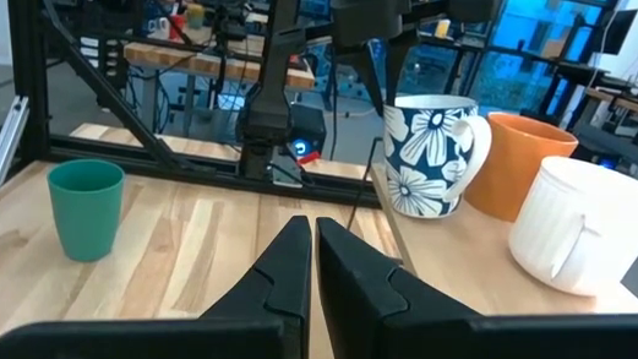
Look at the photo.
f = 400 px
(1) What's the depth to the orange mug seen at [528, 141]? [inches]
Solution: That's 15.0in.
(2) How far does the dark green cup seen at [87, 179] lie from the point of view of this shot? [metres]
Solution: It's about 0.473m away.
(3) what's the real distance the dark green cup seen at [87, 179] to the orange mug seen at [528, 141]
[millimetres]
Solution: roughly 480mm
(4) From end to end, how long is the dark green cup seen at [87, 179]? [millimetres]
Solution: My estimate is 118mm.
